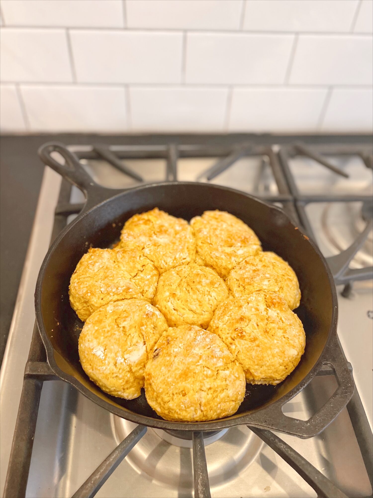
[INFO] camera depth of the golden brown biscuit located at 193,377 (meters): 0.457
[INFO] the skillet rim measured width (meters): 0.257
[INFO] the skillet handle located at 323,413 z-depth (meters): 0.426
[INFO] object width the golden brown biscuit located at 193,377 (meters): 0.090
